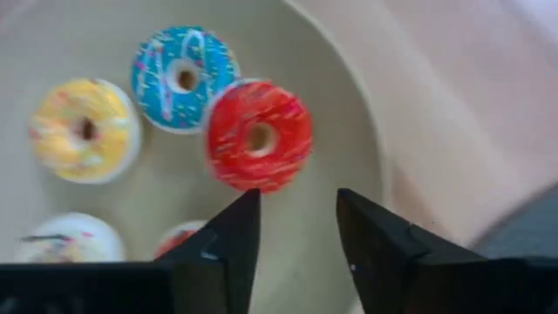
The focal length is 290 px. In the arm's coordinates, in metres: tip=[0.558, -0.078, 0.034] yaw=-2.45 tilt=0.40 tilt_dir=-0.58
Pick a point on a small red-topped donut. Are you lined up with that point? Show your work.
Small red-topped donut: at (258, 120)
Where the gripper would land: (307, 196)
Error right in the picture ≈ -0.020 m
Error up in the picture ≈ 0.034 m
Picture right, in the arm's axes = (cos(yaw), sin(yaw)) = (cos(-2.45), sin(-2.45)) = (-0.770, -0.638)
Picture up, in the arm's axes = (-sin(yaw), cos(yaw)) = (0.638, -0.770)
Move = error right × picture right + error up × picture up = -0.020 × (-0.770, -0.638) + 0.034 × (0.638, -0.770) = (0.037, -0.013) m
Goal = tip + move = (0.558, -0.078) + (0.037, -0.013) = (0.595, -0.091) m
Distance to move = √(0.037² + (-0.013)²) = 0.039 m
Lined up (within 0.02 m)? 0.039 ≥ 0.02, so no
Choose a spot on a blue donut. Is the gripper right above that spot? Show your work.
Blue donut: at (183, 51)
Where the gripper would land: (307, 196)
Error right in the picture ≈ -0.052 m
Error up in the picture ≈ 0.064 m
Picture right, in the arm's axes = (cos(yaw), sin(yaw)) = (cos(-2.45), sin(-2.45)) = (-0.770, -0.638)
Picture up, in the arm's axes = (-sin(yaw), cos(yaw)) = (0.638, -0.770)
Move = error right × picture right + error up × picture up = -0.052 × (-0.770, -0.638) + 0.064 × (0.638, -0.770) = (0.081, -0.016) m
Goal = tip + move = (0.558, -0.078) + (0.081, -0.016) = (0.639, -0.094) m
Distance to move = √(0.081² + (-0.016)²) = 0.083 m
Lined up (within 0.02 m)? 0.083 ≥ 0.02, so no
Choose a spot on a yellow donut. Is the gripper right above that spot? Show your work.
Yellow donut: at (84, 127)
Where the gripper would land: (307, 196)
Error right in the picture ≈ -0.100 m
Error up in the picture ≈ 0.032 m
Picture right, in the arm's axes = (cos(yaw), sin(yaw)) = (cos(-2.45), sin(-2.45)) = (-0.770, -0.638)
Picture up, in the arm's axes = (-sin(yaw), cos(yaw)) = (0.638, -0.770)
Move = error right × picture right + error up × picture up = -0.100 × (-0.770, -0.638) + 0.032 × (0.638, -0.770) = (0.097, 0.039) m
Goal = tip + move = (0.558, -0.078) + (0.097, 0.039) = (0.655, -0.039) m
Distance to move = √(0.097² + 0.039²) = 0.105 m
Lined up (within 0.02 m)? 0.105 ≥ 0.02, so no
